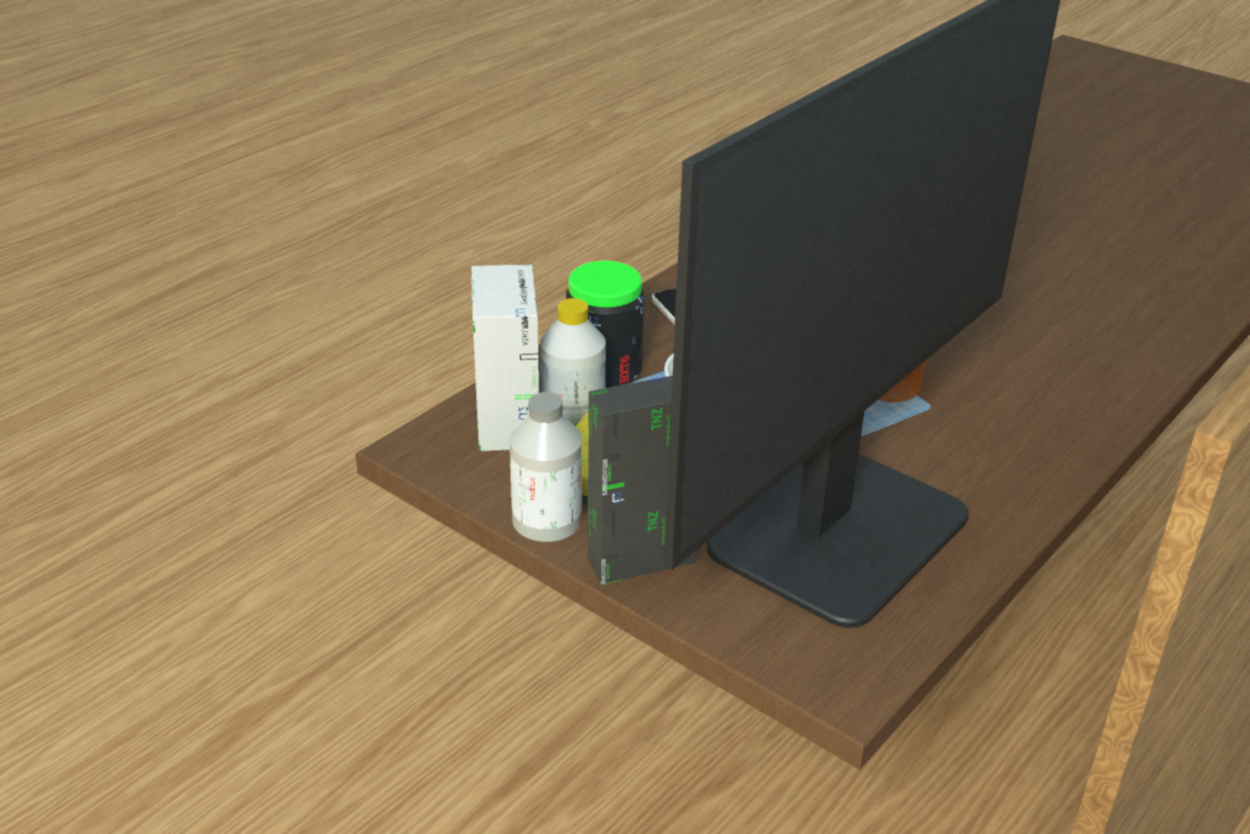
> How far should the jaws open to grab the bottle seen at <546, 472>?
0.06 metres
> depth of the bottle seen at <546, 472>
1.26 metres
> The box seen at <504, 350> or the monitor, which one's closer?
the monitor
